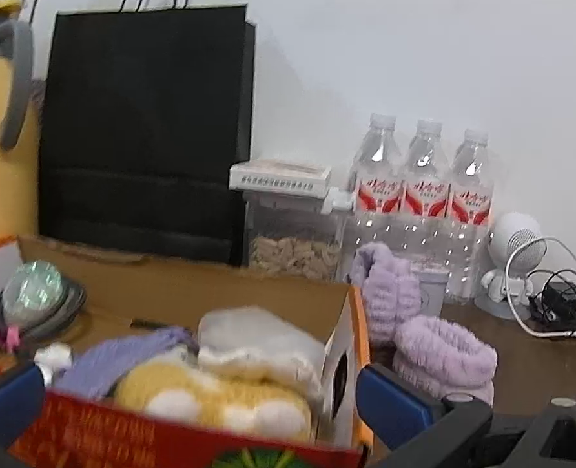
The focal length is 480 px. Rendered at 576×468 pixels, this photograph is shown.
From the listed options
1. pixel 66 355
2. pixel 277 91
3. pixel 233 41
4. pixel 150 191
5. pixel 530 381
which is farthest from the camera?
pixel 277 91

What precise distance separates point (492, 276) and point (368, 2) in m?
0.392

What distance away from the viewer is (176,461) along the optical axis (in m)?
0.184

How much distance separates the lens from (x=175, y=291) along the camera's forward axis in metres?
0.410

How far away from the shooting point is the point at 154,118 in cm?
51.9

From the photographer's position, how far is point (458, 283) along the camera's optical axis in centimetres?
60.5

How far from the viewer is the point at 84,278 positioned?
0.417 metres

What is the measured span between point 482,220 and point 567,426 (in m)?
0.533

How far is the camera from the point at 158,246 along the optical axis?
0.539 m

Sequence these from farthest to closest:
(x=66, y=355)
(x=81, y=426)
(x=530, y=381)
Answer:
(x=530, y=381) > (x=66, y=355) > (x=81, y=426)

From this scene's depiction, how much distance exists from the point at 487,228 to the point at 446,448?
0.564 meters

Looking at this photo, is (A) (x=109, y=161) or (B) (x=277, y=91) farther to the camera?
(B) (x=277, y=91)

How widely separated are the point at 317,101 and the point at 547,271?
1.228 feet

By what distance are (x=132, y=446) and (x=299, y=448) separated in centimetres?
7.2

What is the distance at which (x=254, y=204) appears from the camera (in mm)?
515

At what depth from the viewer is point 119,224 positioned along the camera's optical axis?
541 millimetres

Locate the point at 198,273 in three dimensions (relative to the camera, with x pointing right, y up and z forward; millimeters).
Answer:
(-76, -34, 404)

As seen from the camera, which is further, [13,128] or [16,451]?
[13,128]

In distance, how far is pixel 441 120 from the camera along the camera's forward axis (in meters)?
0.604

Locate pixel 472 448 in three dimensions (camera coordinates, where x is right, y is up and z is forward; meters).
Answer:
(0.037, -0.040, 0.081)

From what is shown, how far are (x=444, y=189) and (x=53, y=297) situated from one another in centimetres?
46.0

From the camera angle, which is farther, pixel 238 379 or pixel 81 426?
pixel 238 379

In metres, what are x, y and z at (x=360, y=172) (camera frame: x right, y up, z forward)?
(0.090, 0.075, 0.585)
